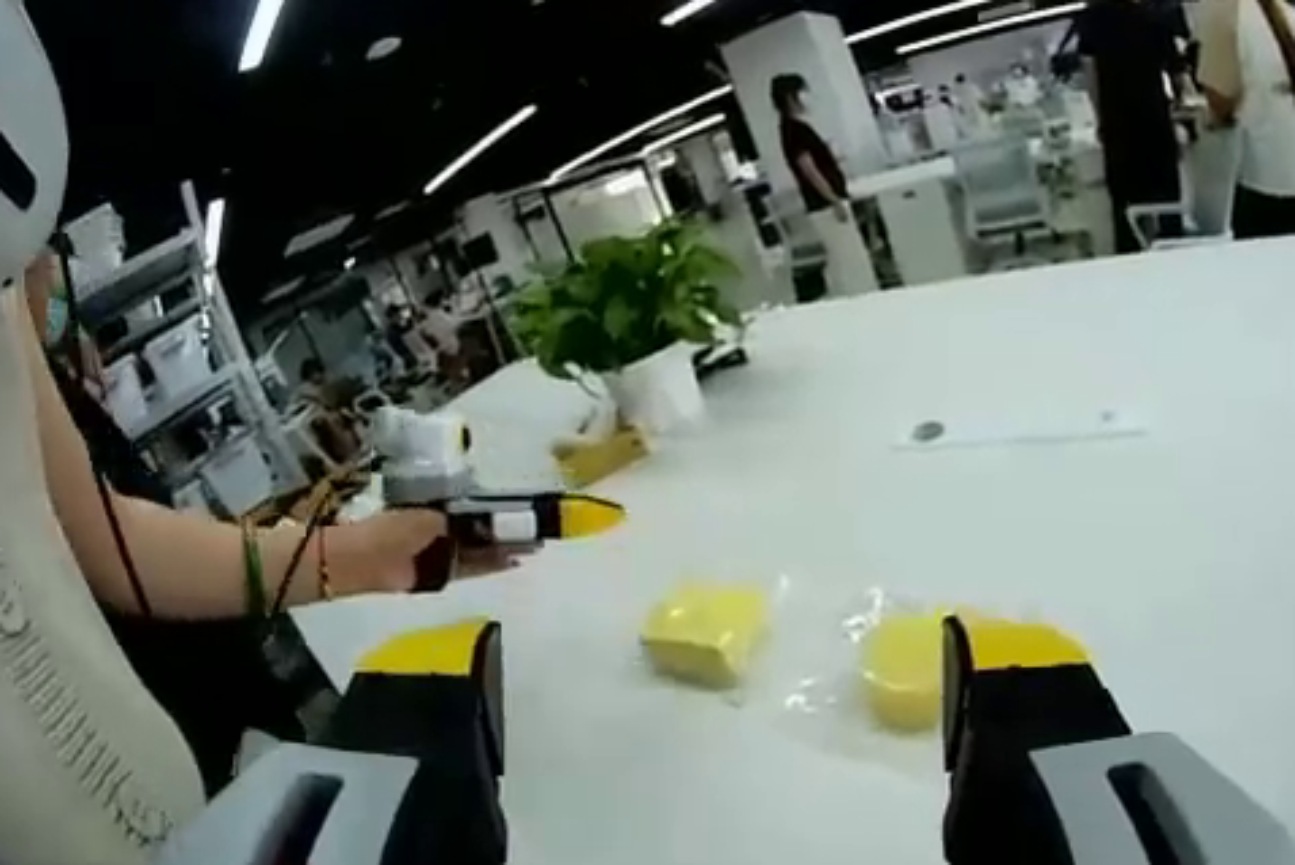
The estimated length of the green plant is 0.370 metres.
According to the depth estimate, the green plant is 0.842 metres from the camera.
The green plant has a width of 0.186 metres.
